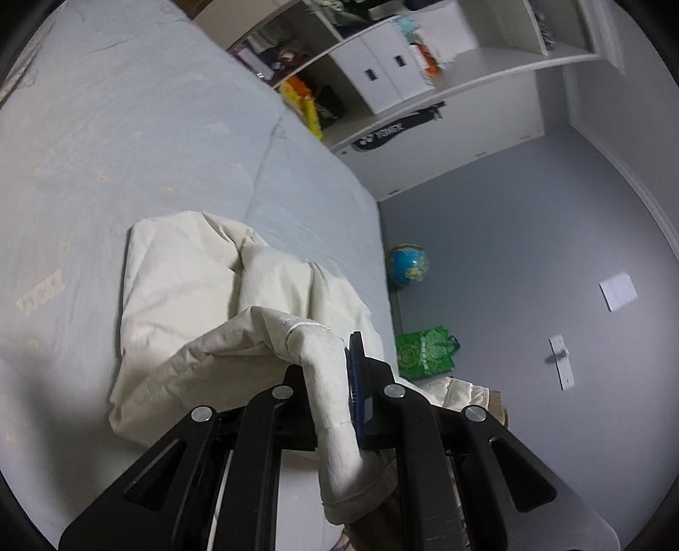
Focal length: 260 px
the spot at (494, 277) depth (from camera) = 167.0 centimeters.
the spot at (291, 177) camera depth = 61.6 centimeters.
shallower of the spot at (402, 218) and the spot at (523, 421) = The spot at (523, 421).
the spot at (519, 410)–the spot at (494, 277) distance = 96.3 centimeters.
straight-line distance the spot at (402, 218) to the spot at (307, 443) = 244.9 centimeters.
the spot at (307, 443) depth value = 6.7 centimeters.
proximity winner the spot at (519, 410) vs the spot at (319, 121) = The spot at (519, 410).
